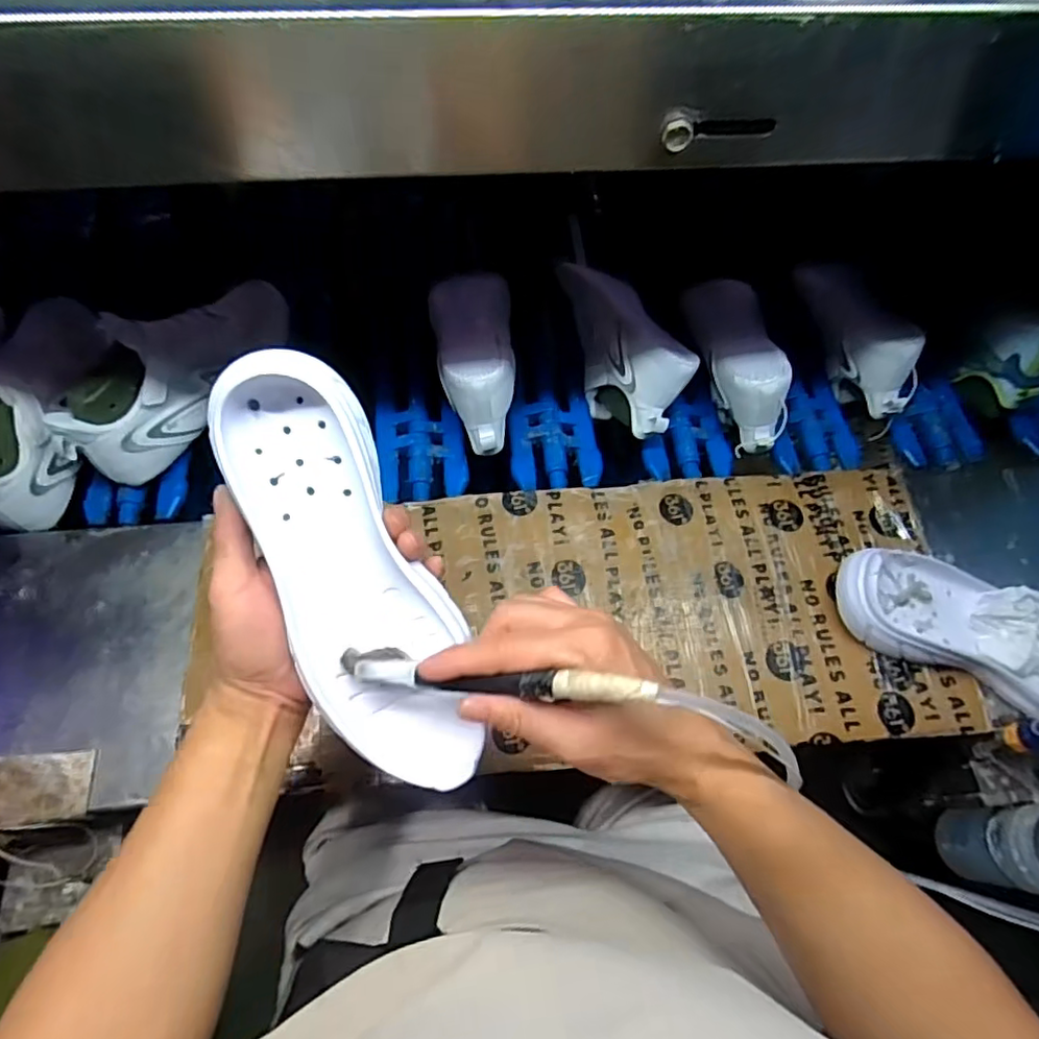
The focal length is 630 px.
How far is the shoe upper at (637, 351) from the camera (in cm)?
67.2
